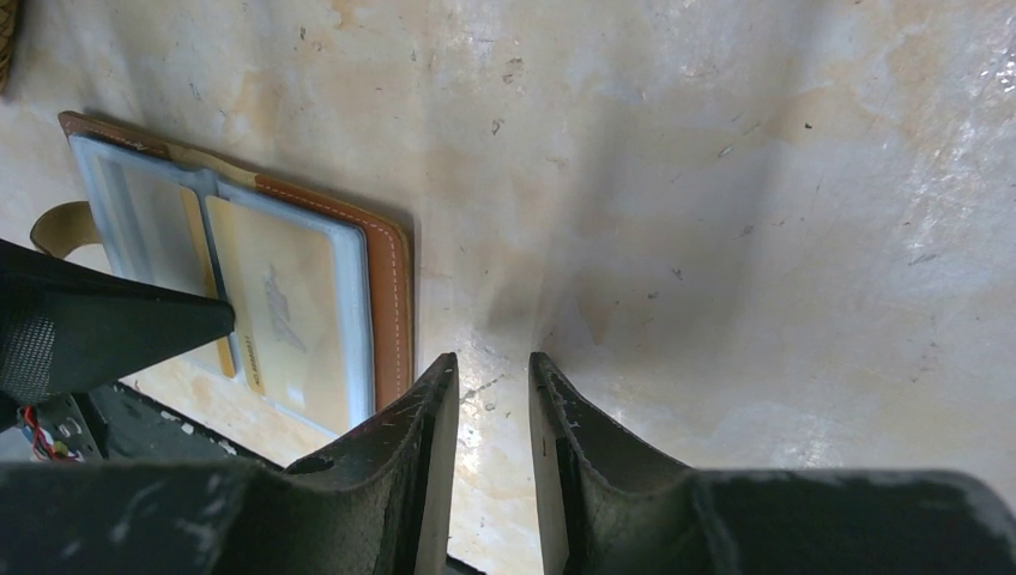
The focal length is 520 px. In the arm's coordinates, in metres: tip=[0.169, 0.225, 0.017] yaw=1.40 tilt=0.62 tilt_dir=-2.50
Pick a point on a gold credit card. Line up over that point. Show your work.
Gold credit card: at (277, 258)
Going straight down, the gripper lands at: (505, 351)
Gap right in the image ≈ -0.078 m
Gap up in the image ≈ 0.019 m
Image right, in the arm's axes = (cos(yaw), sin(yaw)) = (cos(1.40), sin(1.40)) = (0.170, 0.985)
Image up, in the arm's axes = (-sin(yaw), cos(yaw)) = (-0.985, 0.170)
Move = gap right × image right + gap up × image up = -0.078 × (0.170, 0.985) + 0.019 × (-0.985, 0.170) = (-0.032, -0.074) m
New position = tip + move = (0.169, 0.225) + (-0.032, -0.074) = (0.137, 0.151) m
Distance to move = √((-0.032)² + (-0.074)²) = 0.081 m
Lined up before the move (within 0.02 m)? 0.081 ≥ 0.02, so no
